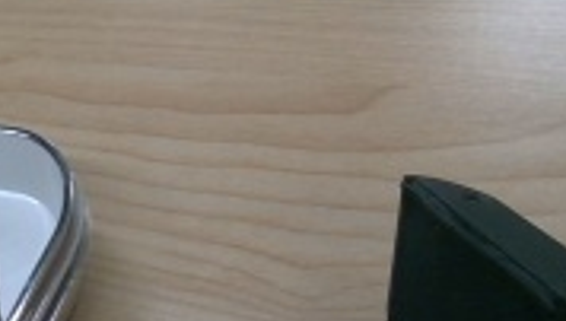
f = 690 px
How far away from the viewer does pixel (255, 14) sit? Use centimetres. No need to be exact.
roughly 24 cm

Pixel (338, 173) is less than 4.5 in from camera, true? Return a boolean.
false

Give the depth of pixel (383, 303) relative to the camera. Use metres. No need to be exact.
roughly 0.17 m

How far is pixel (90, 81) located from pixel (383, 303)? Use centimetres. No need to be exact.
roughly 12 cm

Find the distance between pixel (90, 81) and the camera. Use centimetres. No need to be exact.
roughly 23 cm

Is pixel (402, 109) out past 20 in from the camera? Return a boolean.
false

